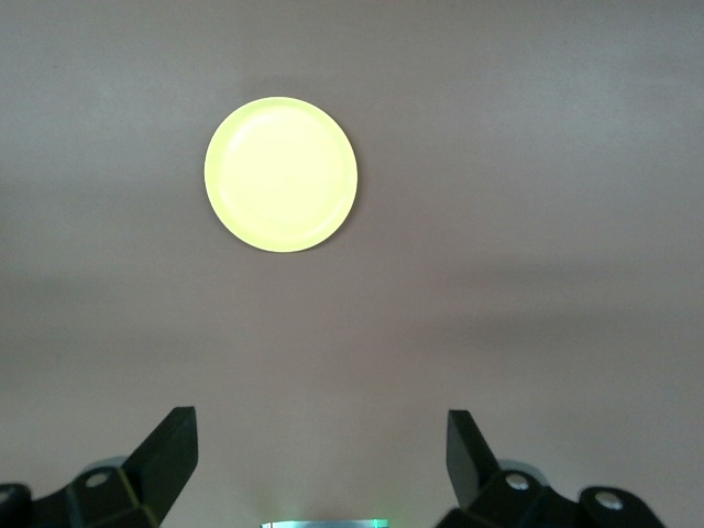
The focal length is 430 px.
| the yellow plate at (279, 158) above/below tool axis (wrist cam) | Up 14.9 centimetres |
| required lateral move for the yellow plate | Left |
| forward distance from fingertips along the gripper's axis to the yellow plate | 38.3 centimetres |
